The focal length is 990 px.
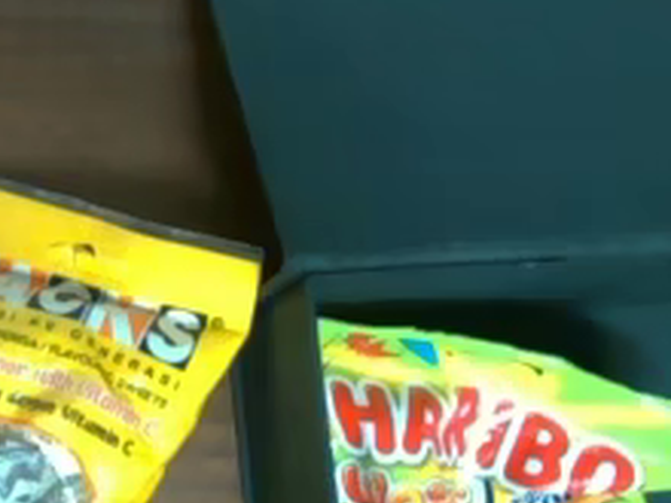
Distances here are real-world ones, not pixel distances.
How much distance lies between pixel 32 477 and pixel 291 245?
98 millimetres

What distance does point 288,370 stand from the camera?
27.8 cm

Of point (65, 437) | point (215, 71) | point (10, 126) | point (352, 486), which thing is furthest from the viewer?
point (215, 71)

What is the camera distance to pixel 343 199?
0.278 meters

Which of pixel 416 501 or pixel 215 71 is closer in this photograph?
pixel 416 501

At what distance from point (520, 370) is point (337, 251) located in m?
0.076

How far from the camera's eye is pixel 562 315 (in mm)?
366

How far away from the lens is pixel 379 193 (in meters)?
0.282

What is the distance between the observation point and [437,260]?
0.274 metres

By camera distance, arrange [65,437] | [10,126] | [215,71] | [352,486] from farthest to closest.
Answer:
[215,71] → [10,126] → [352,486] → [65,437]

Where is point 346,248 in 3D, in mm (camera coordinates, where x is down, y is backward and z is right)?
(-1, -266, 2)

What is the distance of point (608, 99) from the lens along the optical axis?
330 millimetres

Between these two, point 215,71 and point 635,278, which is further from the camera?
point 215,71

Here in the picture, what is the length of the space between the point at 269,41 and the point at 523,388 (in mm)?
131

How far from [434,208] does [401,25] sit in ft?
0.269

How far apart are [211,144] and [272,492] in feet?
0.400

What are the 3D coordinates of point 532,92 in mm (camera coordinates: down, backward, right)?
(-50, -326, 59)

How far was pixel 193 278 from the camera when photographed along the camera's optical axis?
29.2 cm

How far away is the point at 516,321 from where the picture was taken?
0.359 meters

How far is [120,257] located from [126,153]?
57 millimetres

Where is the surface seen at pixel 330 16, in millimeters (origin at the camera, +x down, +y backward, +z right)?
(-77, -331, -3)

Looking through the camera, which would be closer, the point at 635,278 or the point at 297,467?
the point at 297,467

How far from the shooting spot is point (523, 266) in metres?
0.287
